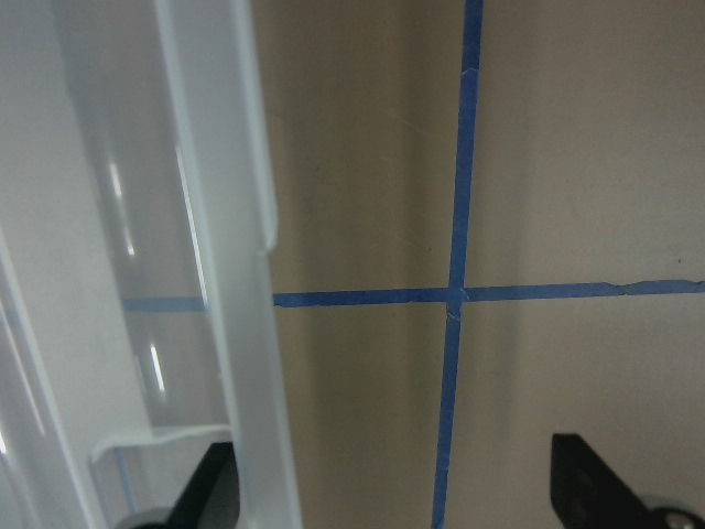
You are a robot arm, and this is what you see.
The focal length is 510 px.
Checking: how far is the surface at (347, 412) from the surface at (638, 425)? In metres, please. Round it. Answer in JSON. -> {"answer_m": 0.22}
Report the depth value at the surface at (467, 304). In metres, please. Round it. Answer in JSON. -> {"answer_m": 0.34}
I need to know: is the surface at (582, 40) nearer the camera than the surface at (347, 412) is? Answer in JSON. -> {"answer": true}
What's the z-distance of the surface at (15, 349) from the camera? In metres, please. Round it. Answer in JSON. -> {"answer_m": 0.32}
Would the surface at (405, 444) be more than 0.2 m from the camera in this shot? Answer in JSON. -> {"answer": true}
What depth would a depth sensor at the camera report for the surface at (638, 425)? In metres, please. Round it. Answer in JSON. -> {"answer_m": 0.38}
